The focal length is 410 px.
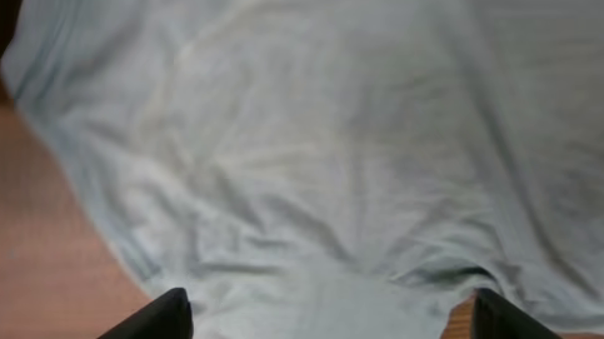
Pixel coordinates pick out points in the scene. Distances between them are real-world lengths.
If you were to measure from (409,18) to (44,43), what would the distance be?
18.2 cm

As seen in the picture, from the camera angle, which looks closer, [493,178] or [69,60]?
[69,60]

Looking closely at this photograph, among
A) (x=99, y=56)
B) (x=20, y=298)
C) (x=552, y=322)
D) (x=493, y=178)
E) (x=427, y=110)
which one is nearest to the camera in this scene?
(x=99, y=56)

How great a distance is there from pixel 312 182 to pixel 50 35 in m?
0.154

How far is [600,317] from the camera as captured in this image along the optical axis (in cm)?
32.2

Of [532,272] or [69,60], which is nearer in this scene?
[69,60]

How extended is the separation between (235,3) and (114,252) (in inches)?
6.78

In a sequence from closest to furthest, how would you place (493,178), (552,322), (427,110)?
(427,110)
(493,178)
(552,322)

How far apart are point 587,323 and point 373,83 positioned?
290 millimetres

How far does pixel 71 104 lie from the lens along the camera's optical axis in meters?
0.221

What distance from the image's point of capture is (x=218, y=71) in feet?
0.710

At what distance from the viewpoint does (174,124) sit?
0.229 m

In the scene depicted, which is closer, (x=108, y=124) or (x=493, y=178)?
(x=108, y=124)

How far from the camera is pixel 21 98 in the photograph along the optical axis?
21.9 cm

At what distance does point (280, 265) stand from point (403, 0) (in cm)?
18.2

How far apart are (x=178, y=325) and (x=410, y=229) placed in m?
0.206

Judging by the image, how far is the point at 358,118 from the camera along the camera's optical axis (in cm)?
23.1

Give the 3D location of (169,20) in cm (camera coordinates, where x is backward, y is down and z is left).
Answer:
(-20.4, -7.3, 6.5)

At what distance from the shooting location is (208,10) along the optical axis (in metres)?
0.202

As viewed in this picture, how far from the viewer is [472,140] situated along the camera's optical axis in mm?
241

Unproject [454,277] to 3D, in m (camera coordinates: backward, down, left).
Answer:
(-0.293, 0.080, -0.113)

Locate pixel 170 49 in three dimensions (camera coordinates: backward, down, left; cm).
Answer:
(-21.0, -6.1, 6.6)

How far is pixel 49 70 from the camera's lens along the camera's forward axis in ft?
0.699
